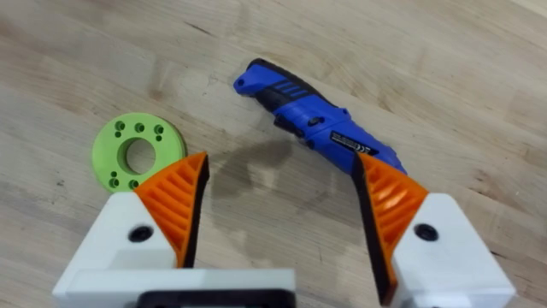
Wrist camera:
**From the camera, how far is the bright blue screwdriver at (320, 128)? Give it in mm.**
306

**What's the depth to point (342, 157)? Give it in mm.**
309

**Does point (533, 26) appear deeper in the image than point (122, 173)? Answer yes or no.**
yes

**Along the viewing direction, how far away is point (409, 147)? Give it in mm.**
352

